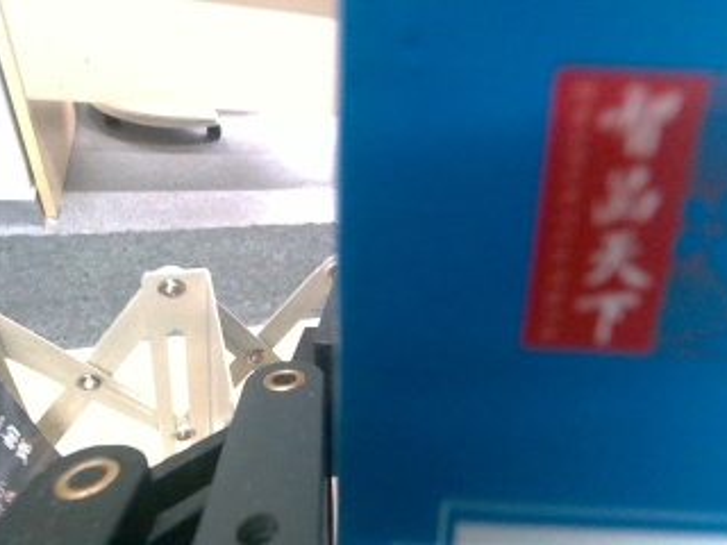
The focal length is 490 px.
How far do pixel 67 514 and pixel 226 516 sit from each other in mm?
19

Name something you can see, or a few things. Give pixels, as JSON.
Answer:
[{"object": "blue book", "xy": [603, 273]}]

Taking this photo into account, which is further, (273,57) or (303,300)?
(273,57)

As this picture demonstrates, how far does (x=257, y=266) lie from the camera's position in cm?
139.6

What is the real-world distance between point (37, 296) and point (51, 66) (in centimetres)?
52.2

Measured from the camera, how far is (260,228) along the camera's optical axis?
60.18 inches

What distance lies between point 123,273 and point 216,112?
0.952 m

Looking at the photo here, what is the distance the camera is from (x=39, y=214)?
54.43 inches

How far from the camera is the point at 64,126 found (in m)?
1.572

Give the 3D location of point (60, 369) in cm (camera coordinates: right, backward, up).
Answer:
(-12.0, -20.5, -3.8)

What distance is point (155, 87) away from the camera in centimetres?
125.8

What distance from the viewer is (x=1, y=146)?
4.064 feet

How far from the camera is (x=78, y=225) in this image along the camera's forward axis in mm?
1400

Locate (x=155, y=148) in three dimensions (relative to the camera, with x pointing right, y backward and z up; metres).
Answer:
(-0.715, -1.766, 0.430)

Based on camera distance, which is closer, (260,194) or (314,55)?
(314,55)

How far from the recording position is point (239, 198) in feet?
5.334

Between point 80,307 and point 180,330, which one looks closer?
point 180,330

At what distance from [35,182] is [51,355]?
1358 millimetres
